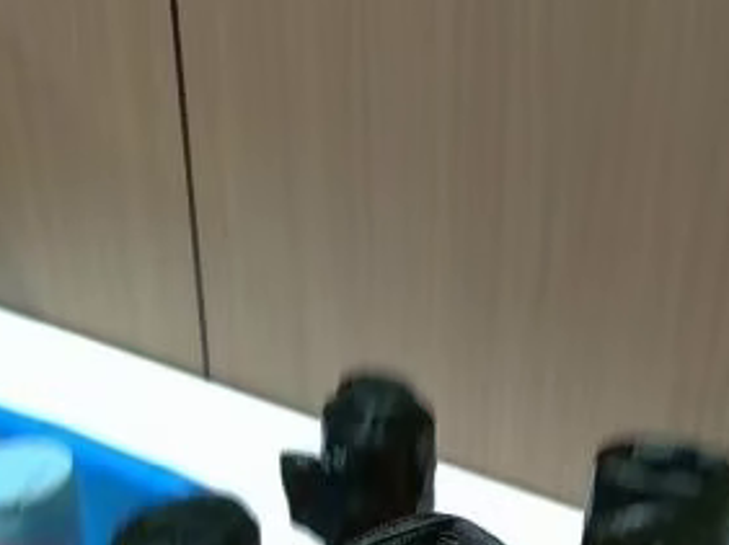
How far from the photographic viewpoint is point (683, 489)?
285mm

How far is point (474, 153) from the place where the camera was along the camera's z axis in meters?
0.515

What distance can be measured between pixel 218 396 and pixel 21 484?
0.805 feet

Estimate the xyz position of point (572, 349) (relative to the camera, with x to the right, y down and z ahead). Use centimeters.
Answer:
(10.7, 4.0, 52.1)

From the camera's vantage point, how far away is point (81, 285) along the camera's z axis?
72.7 centimetres

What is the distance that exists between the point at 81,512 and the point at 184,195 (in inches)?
9.53

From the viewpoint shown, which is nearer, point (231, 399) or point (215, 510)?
point (215, 510)

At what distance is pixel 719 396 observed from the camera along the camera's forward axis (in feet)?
1.584

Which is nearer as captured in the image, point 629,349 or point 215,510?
point 215,510

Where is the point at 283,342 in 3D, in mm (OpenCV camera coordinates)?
(-50, 44, 635)

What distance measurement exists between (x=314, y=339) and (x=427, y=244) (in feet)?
0.364

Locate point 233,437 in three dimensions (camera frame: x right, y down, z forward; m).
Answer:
(-0.080, 0.102, 0.623)

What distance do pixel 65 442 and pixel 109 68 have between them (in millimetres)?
261

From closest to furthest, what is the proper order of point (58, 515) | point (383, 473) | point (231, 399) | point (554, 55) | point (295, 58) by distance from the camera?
point (383, 473) < point (58, 515) < point (554, 55) < point (295, 58) < point (231, 399)

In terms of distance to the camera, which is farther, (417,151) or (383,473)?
(417,151)

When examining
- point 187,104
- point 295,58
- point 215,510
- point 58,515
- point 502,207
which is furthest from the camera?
point 187,104

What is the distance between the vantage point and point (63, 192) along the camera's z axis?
701 millimetres

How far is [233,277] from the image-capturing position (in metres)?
0.641

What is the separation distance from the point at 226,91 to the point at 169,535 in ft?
1.212

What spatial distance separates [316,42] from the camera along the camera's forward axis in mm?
546

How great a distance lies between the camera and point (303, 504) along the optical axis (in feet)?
1.149

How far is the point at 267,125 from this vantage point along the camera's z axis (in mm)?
584

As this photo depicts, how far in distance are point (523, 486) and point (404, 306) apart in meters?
0.123
